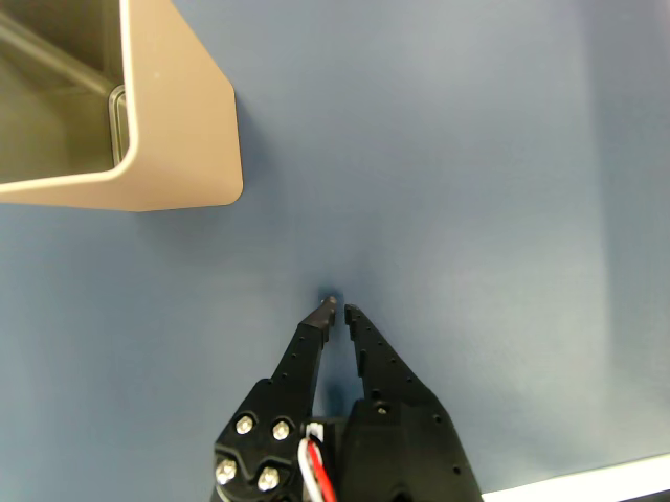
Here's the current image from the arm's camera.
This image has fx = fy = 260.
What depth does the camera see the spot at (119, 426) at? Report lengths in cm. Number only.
16.3
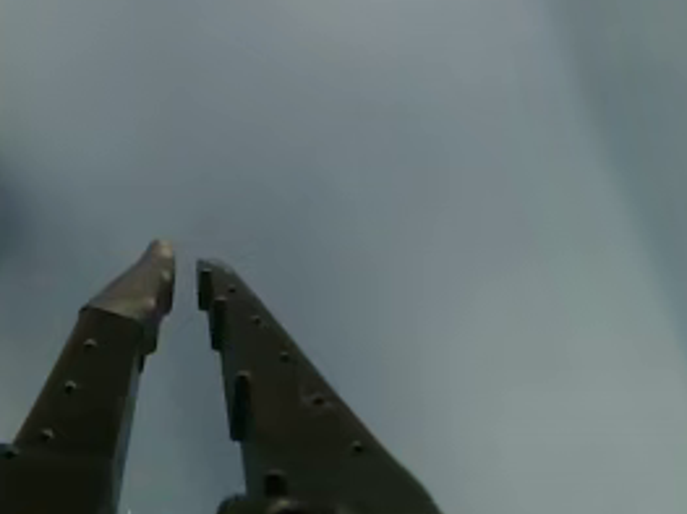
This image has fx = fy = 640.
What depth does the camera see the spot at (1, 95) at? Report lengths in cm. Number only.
22.1
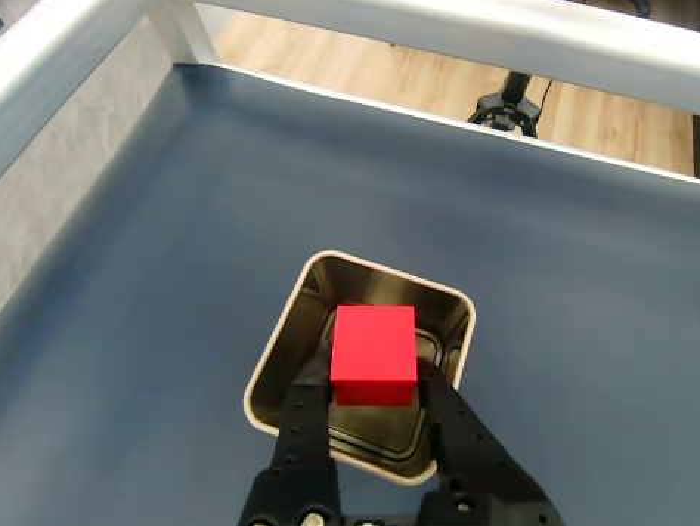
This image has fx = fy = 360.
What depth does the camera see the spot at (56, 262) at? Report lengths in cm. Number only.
31.7
